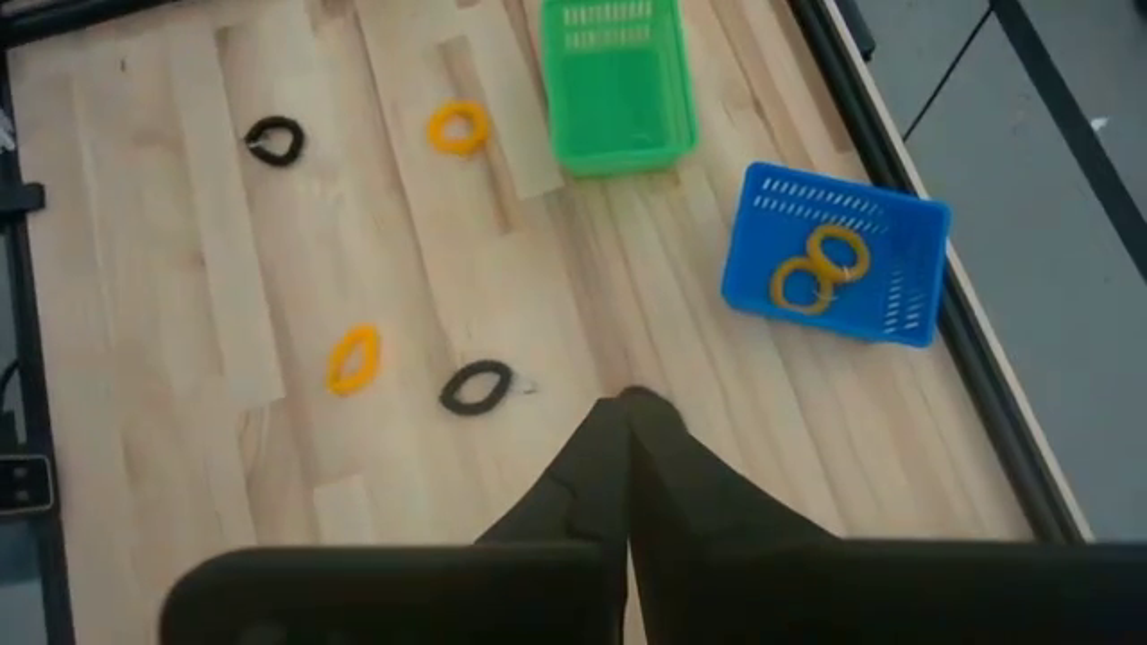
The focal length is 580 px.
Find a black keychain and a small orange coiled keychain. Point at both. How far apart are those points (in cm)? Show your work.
Black keychain: at (269, 124), depth ≈ 52.6 cm
Small orange coiled keychain: at (468, 110), depth ≈ 52.5 cm
Offset in the image plane ≈ 18.2 cm
Depth offset = 52.6 - 52.5 = 0.1 cm
Total distance = √(offset in the image plane² + depth offset²) = √(18.2² + 0.1²) = 18.2 cm
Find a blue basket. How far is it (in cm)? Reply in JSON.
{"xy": [882, 310], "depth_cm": 46.7}
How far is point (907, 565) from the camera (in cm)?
3.5
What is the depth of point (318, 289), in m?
0.495
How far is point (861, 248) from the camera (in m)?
0.475
